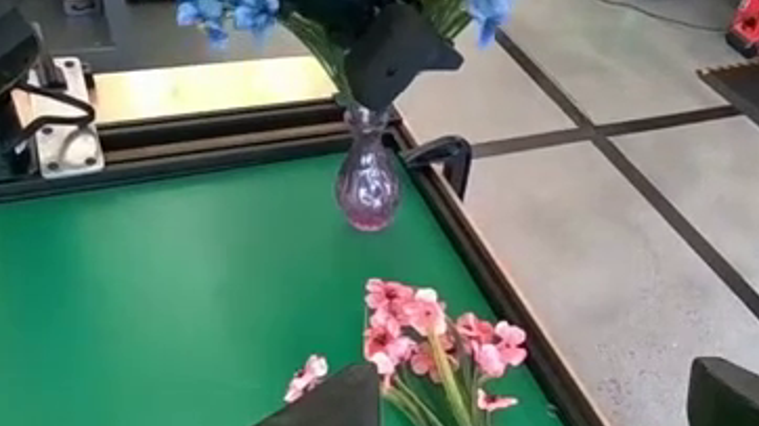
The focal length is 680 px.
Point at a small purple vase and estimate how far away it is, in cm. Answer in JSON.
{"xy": [365, 181], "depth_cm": 61.4}
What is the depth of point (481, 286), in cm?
60.9
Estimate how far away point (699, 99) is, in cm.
260.7
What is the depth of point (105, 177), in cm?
61.5
